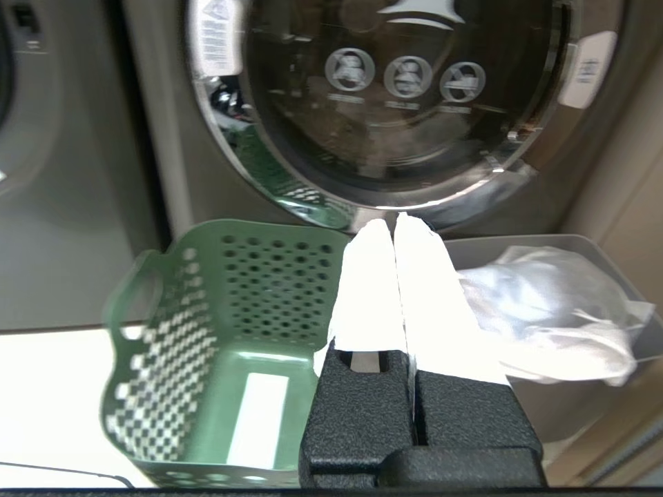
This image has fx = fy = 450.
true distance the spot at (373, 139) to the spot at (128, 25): 333 mm
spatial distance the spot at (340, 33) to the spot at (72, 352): 765 mm
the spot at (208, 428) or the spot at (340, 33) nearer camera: The spot at (340, 33)
